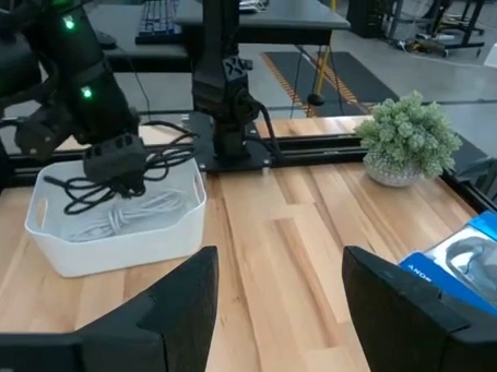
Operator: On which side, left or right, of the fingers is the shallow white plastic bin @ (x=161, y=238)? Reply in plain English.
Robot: To grasp the shallow white plastic bin @ (x=161, y=238), the jaws have to slide left.
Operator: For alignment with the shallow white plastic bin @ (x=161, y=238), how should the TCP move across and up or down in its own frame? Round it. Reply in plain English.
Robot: Aligning the claw with the shallow white plastic bin @ (x=161, y=238) in gripper coordinates takes 12 cm left and 14 cm down.
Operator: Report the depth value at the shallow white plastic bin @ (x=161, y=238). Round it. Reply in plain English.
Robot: The shallow white plastic bin @ (x=161, y=238) sits 42 cm from the camera.
